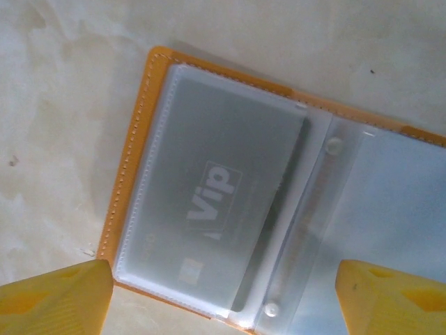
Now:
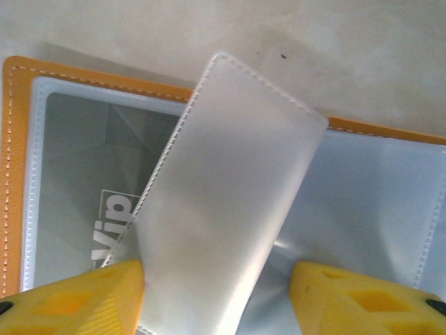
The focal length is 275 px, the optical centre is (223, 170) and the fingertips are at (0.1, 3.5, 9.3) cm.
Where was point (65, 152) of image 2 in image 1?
[184, 125]
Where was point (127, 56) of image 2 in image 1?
[240, 56]
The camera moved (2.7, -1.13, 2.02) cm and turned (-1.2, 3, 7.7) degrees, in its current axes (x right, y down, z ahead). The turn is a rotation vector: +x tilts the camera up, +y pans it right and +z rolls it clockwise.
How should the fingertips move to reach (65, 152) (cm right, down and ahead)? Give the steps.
Same point in image 1: (184, 125)
Lens distortion: small
Without the rotation = (184, 125) rotated by (1.2, -3, -7.7) degrees = (163, 125)
Parallax in x = 163 - 65 = 98 px
Pixels from centre = 163 - 223 = -60 px
Depth = (focal length * move right - pixels from centre * move ahead) / parallax = (275 * 2.7 - (-60) * 2.02) / 98 = (742.5 - (-121.2)) / 98 = 863.7 / 98 = 8.8 cm
Right of the camera = (x - centre x) * depth / focal length = (65 - 223) * 8.8 / 275 = -5.1 cm
Down from the camera = (y - centre y) * depth / focal length = (152 - 170) * 8.8 / 275 = -0.6 cm
Offset = (right, down, depth) - fingertips = (-5.1, -0.6, 8.8) - (0.1, 3.5, 9.3) = (-5.2, -4.1, -0.5) cm
Would the fingertips close on that exact spot? no
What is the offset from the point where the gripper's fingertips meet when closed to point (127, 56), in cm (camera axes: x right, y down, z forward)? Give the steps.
Same point in image 1: (240, 56)
Lens distortion: small
Without the rotation = (240, 56) rotated by (1.2, -3, -7.7) degrees = (210, 49)
Parallax in x = 210 - 127 = 83 px
Pixels from centre = 210 - 223 = -13 px
Depth = (focal length * move right - pixels from centre * move ahead) / parallax = (275 * 2.7 - (-13) * 2.02) / 83 = (742.5 - (-26.26)) / 83 = 768.76 / 83 = 9.3 cm
Right of the camera = (x - centre x) * depth / focal length = (127 - 223) * 9.3 / 275 = -3.2 cm
Down from the camera = (y - centre y) * depth / focal length = (56 - 170) * 9.3 / 275 = -3.9 cm
Offset = (right, down, depth) - fingertips = (-3.2, -3.9, 9.3) - (0.1, 3.5, 9.3) = (-3.3, -7.4, 0.0) cm
Would the fingertips close on that exact spot? no
